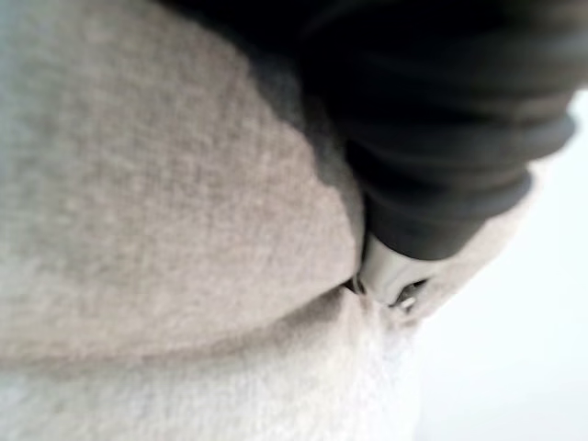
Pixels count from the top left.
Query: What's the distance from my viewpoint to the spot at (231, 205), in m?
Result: The spot at (231, 205) sits about 0.061 m away.
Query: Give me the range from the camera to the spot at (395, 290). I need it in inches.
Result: 3.6 in, roughly.
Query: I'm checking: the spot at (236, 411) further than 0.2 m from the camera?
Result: No
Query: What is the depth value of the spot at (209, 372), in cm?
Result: Looks like 7.5 cm.
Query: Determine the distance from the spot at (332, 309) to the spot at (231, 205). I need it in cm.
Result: roughly 5.4 cm
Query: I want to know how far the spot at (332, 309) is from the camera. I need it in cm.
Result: Roughly 9.6 cm from the viewpoint.
